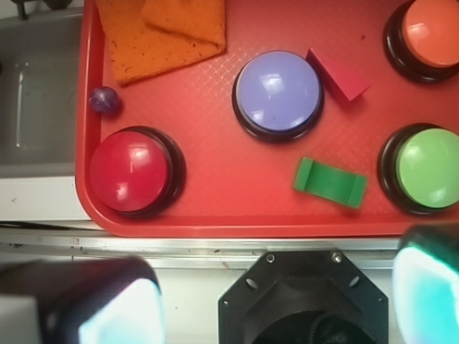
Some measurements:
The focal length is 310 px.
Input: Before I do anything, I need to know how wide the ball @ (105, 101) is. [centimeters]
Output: 2.6
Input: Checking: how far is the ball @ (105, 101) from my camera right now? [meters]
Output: 0.275
